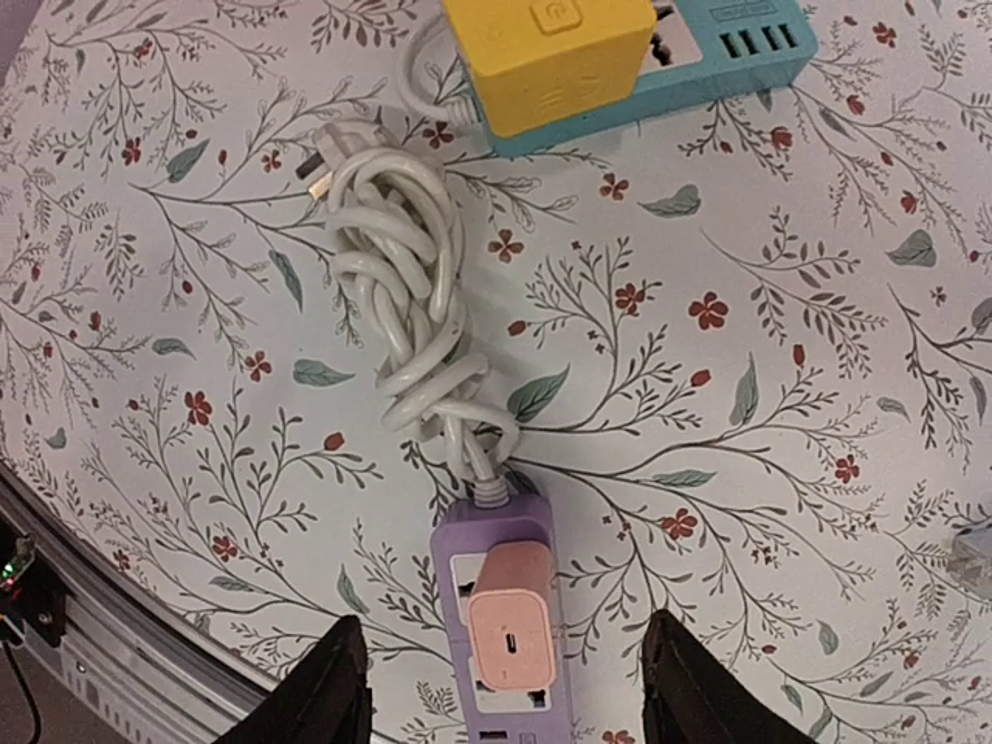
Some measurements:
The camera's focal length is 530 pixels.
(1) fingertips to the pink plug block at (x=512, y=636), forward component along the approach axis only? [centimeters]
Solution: 4.6 centimeters
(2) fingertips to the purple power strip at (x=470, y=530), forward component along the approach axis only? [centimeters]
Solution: 9.4 centimeters
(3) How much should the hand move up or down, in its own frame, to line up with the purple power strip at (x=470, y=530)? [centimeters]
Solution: down: 5.5 centimeters
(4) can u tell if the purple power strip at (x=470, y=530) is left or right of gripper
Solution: left
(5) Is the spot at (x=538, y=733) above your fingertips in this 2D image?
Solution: no
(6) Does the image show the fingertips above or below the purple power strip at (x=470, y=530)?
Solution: below
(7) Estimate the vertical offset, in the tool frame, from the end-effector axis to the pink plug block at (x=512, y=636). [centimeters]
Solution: down: 6.0 centimeters
